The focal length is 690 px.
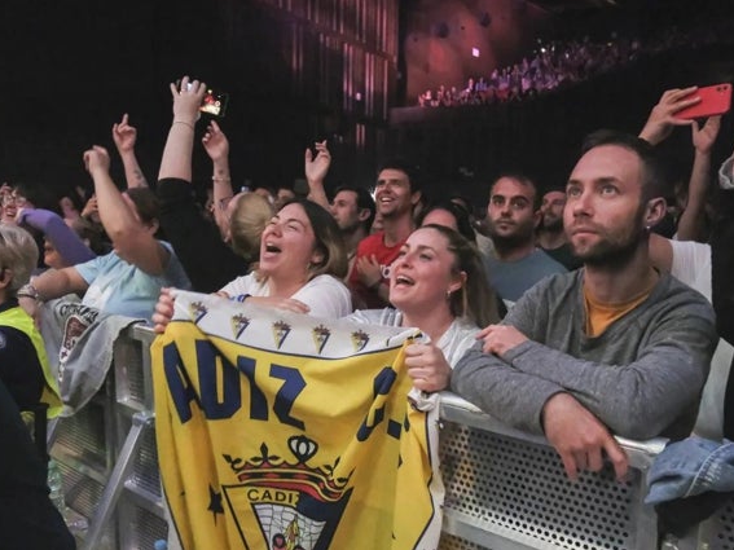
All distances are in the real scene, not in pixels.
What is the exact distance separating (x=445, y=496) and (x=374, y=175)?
12.7 metres

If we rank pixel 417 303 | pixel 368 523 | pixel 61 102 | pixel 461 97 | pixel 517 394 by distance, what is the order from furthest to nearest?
1. pixel 461 97
2. pixel 61 102
3. pixel 417 303
4. pixel 368 523
5. pixel 517 394

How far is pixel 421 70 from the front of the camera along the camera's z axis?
1598 centimetres

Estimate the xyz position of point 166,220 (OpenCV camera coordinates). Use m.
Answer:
(-0.81, -0.22, 2.85)

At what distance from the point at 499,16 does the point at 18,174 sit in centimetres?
1032

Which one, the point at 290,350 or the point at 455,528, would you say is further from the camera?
the point at 290,350

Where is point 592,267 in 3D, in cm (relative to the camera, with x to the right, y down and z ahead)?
(54, -2, 161)

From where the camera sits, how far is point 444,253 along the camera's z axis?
2284 millimetres

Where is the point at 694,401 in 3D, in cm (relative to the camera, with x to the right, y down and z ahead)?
(71, 27, 144)

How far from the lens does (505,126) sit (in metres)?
10.5

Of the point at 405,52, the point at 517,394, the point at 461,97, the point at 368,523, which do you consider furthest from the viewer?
the point at 405,52

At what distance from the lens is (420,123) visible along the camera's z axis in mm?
12463

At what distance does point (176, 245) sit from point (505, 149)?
833 cm

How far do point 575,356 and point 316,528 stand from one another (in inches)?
33.0

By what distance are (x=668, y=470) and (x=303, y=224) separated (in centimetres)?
179

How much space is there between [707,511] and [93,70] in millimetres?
10118

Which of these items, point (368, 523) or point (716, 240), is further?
point (368, 523)

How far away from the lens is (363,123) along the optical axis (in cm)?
1464

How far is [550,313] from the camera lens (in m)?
1.70

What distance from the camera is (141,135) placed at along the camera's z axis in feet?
34.0

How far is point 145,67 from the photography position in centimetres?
1025

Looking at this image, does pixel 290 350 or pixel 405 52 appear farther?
pixel 405 52

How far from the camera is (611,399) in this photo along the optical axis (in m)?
1.29
